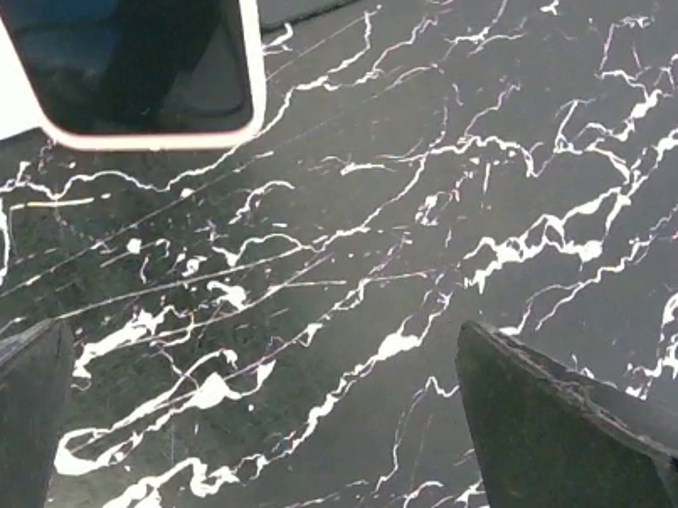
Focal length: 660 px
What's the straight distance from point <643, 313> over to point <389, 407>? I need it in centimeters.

21.3

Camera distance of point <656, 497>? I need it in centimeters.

7.7

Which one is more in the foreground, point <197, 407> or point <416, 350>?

point <197, 407>

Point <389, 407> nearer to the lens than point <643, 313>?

yes

